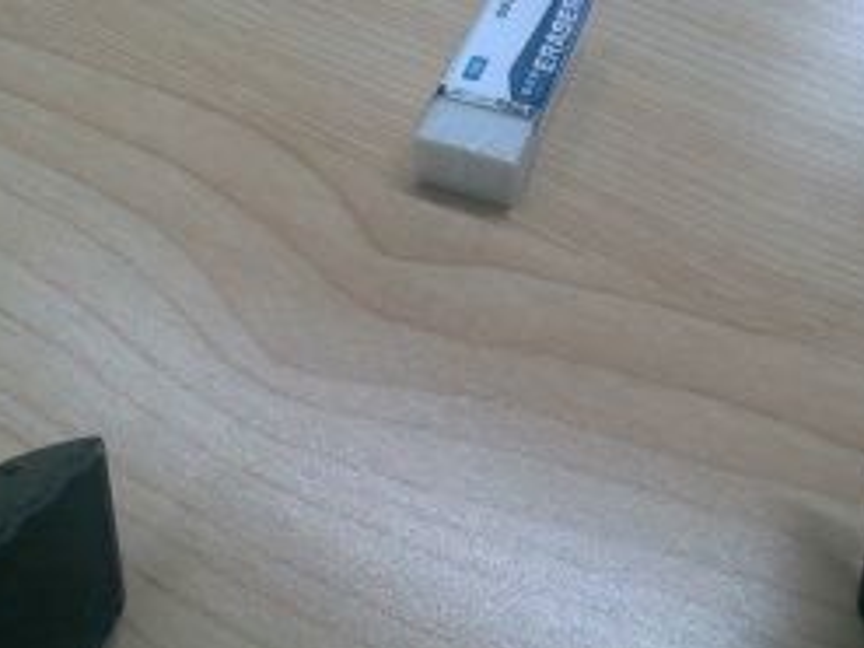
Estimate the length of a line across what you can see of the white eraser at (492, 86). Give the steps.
Actual size ≈ 1.7 cm
Opposite edges: (453, 70), (550, 110)
Apparent size = sqrt((550 - 453)^2 + (110 - 70)^2) = 105 px
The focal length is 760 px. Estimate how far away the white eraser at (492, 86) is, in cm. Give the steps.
Distance = focal length * actual size / apparent size = 760 * 1.7 / 105 = 12.3 cm
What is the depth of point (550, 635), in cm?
9.5
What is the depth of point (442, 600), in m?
0.097
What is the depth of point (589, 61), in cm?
14.1
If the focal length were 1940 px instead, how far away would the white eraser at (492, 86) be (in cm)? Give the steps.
Distance = focal length * actual size / apparent size = 1940 * 1.7 / 105 = 31.4 cm
